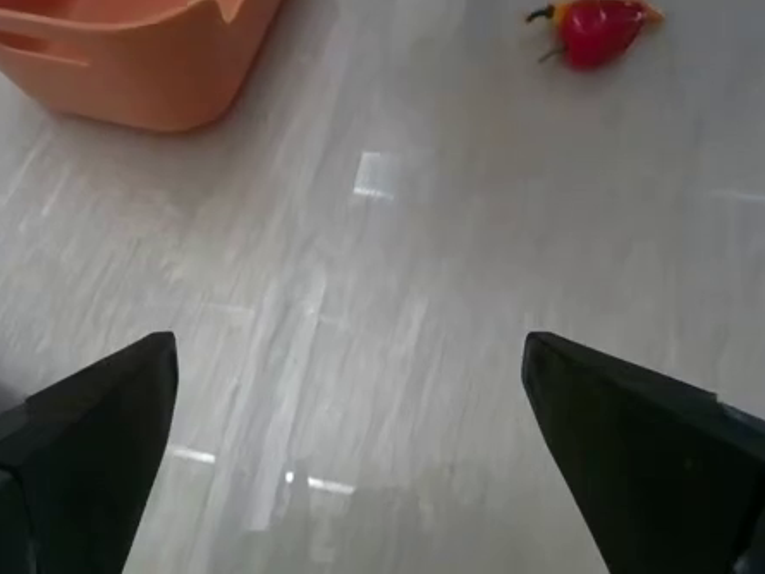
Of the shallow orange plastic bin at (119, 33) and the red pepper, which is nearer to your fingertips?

the shallow orange plastic bin

